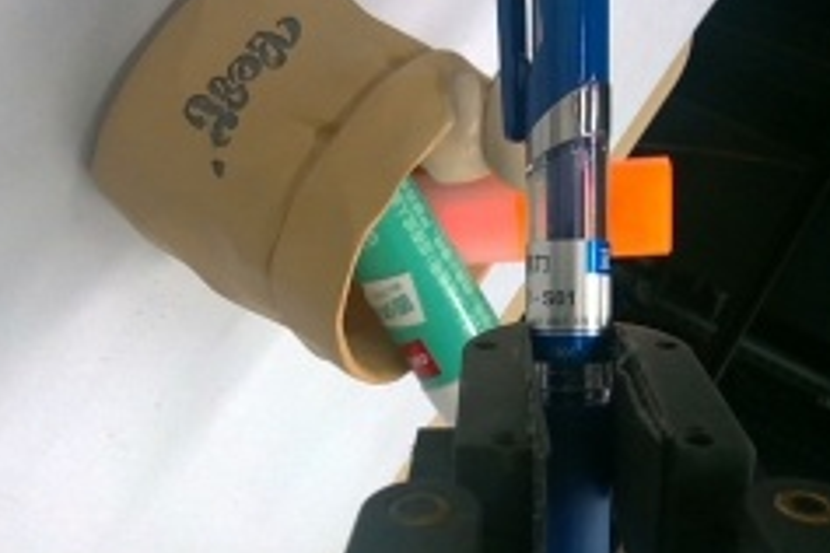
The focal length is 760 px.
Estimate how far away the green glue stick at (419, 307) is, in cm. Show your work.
Actual size: about 2.4 cm
Opposite edges: (385, 328), (472, 275)
Apparent size = sqrt((472 - 385)^2 + (328 - 275)^2) = 102 px
Depth = focal length * actual size / apparent size = 760 * 2.4 / 102 = 17.9 cm
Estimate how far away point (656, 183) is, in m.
0.186
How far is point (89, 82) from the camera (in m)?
0.167
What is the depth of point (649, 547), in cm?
7.3
